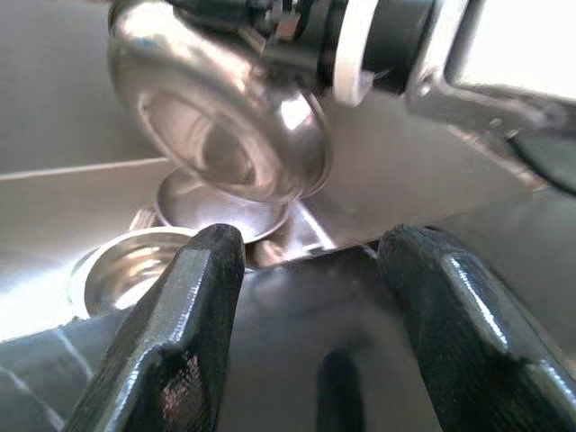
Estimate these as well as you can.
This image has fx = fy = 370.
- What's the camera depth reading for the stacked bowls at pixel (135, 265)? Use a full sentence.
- The distance between the camera and the stacked bowls at pixel (135, 265) comes out to 39.3 cm.
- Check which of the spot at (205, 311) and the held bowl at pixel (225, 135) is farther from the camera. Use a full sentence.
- Between the spot at (205, 311) and the held bowl at pixel (225, 135), the more distant from the lens is the held bowl at pixel (225, 135).
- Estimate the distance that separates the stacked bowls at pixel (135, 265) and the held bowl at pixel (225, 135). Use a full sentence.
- The Euclidean distance from the stacked bowls at pixel (135, 265) to the held bowl at pixel (225, 135) measures 24.2 cm.
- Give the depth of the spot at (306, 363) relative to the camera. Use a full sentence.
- The z-distance from the camera to the spot at (306, 363) is 11.0 cm.
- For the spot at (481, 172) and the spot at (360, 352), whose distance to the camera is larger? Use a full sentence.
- Seen from the camera, of the spot at (481, 172) and the spot at (360, 352) the further one is the spot at (481, 172).
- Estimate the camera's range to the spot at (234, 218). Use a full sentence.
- The spot at (234, 218) appears at a camera distance of 49.1 cm.
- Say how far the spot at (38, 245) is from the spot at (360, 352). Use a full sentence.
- As the crow flies, the spot at (38, 245) to the spot at (360, 352) is 41.6 cm.
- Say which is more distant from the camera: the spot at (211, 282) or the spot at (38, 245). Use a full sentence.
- Measured from the camera, the farther of the spot at (211, 282) and the spot at (38, 245) is the spot at (38, 245).
